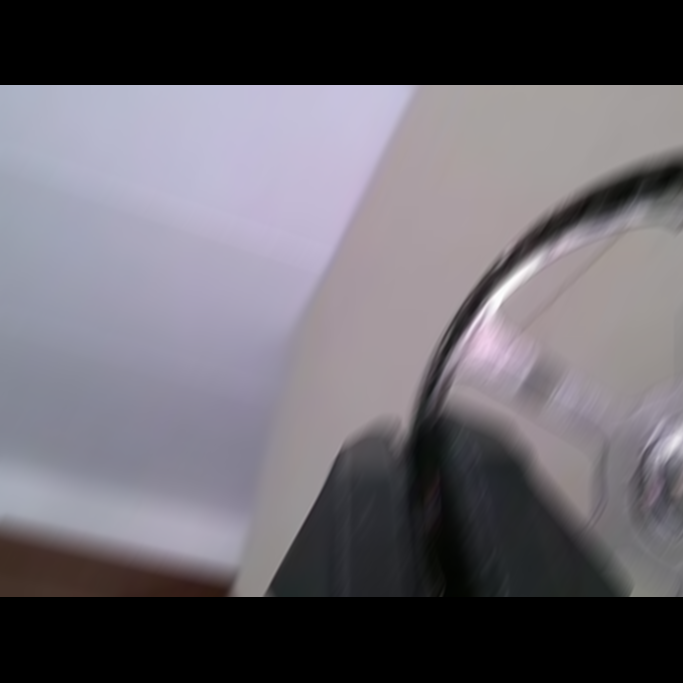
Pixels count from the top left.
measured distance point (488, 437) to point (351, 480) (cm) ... 1.8
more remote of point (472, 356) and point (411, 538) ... point (472, 356)
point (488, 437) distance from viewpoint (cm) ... 8.0
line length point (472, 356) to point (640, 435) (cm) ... 2.5
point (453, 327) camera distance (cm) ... 8.8
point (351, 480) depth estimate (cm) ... 7.4
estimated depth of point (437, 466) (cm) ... 8.2
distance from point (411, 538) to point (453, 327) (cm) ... 3.0
